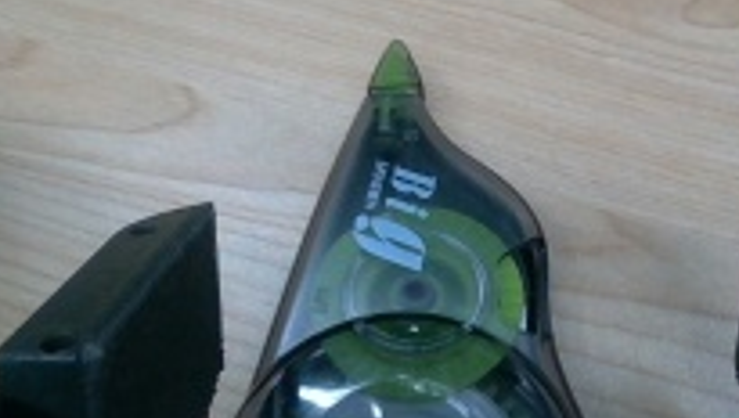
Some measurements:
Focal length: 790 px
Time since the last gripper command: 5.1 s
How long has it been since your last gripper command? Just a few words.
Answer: 5.1 s
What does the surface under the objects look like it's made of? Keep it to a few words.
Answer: Light wood or wood laminate
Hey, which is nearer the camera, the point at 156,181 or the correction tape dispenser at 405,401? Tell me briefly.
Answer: The correction tape dispenser at 405,401 is in front.
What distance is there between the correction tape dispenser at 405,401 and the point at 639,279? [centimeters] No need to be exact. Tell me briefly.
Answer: 5 cm or so.
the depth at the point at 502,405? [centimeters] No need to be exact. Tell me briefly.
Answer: Close to 10 cm.
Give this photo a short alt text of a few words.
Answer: Correction tape dispenser on a wooden surface
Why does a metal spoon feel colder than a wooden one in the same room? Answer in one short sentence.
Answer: Metal conducts heat away from your hand faster than wood does.
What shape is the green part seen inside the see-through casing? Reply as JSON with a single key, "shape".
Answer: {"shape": "round"}
